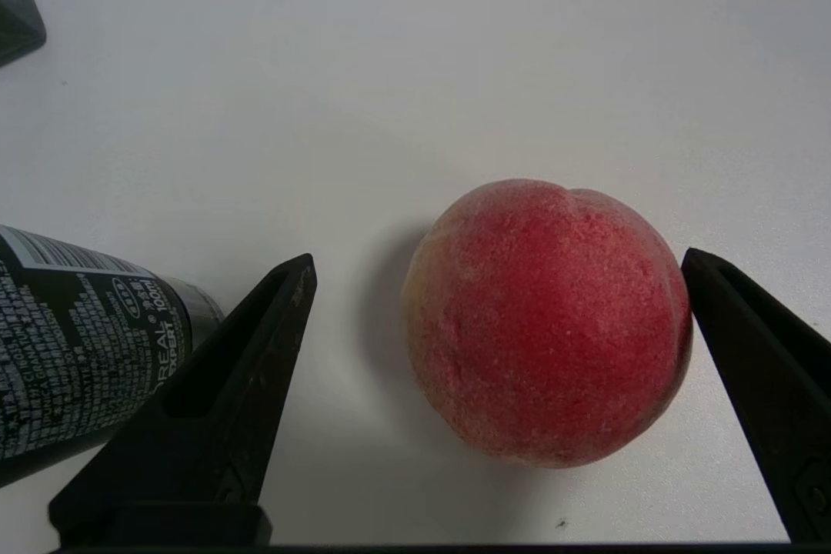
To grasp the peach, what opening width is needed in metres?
0.069 m

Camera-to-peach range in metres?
0.104 m

